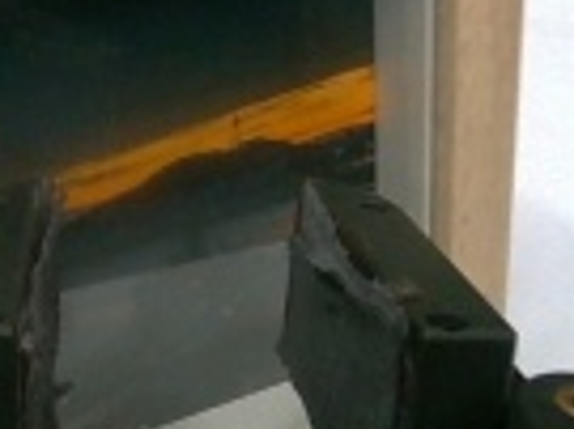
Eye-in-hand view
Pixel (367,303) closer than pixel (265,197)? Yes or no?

Yes

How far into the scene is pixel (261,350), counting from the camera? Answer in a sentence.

Judging by eye, pixel (261,350) is 15.7 cm from the camera.

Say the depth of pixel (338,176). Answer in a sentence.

The camera sees pixel (338,176) at a depth of 14.7 cm.

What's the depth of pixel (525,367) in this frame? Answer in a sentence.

The depth of pixel (525,367) is 21.1 cm.

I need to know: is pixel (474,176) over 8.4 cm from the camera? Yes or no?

Yes

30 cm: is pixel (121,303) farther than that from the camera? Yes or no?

No

